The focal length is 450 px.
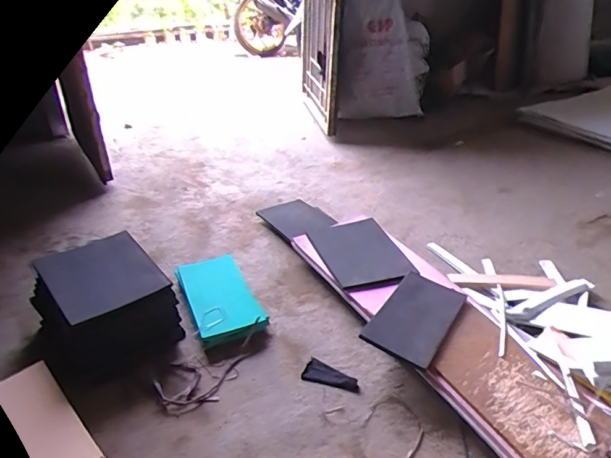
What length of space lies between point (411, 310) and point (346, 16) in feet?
4.926

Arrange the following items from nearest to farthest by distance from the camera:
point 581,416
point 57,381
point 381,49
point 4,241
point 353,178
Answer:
1. point 581,416
2. point 57,381
3. point 4,241
4. point 353,178
5. point 381,49

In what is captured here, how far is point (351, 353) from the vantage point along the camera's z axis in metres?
1.037

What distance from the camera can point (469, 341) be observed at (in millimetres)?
989

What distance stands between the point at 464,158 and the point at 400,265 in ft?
3.263

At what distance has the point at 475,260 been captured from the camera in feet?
4.477

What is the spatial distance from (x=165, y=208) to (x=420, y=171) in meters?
1.039

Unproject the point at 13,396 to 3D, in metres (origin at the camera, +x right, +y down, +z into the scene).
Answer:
(-0.569, 0.327, 0.885)

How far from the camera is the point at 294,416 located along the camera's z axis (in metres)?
0.921

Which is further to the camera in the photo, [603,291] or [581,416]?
[603,291]

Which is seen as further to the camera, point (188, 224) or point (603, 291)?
point (188, 224)

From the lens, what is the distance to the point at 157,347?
1.030m

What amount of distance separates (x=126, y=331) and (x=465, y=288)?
0.835 meters

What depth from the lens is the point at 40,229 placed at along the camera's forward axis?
135.6 centimetres

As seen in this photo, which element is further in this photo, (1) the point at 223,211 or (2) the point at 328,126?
(2) the point at 328,126

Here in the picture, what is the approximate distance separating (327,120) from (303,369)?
1489 millimetres

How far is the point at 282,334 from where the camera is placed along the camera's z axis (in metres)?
1.092

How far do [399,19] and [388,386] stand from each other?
2192 mm

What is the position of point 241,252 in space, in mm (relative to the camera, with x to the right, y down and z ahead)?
(-193, 69, 1360)

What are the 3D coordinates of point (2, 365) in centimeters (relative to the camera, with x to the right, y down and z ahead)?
(-68.1, 30.7, 102.0)

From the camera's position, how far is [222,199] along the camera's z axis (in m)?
1.644

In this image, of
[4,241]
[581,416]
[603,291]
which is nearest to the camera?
[581,416]

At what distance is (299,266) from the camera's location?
1.302 metres
